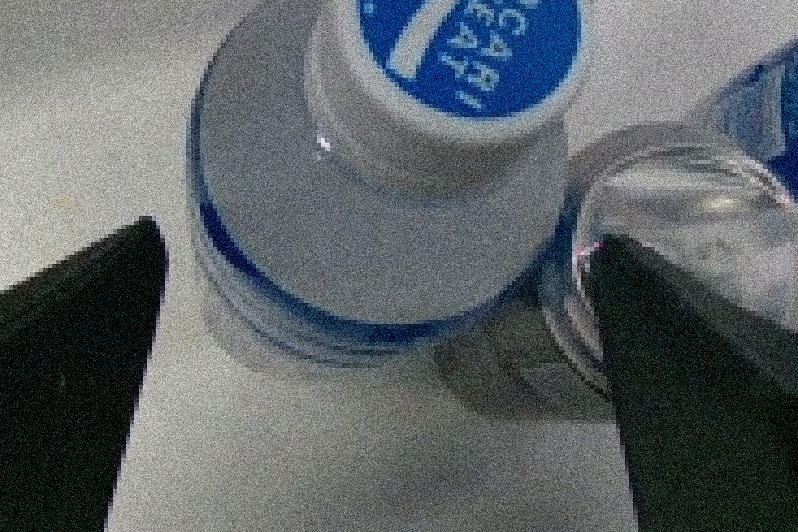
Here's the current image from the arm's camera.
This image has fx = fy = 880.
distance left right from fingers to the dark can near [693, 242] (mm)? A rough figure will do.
Approximately 57 millimetres to the right.
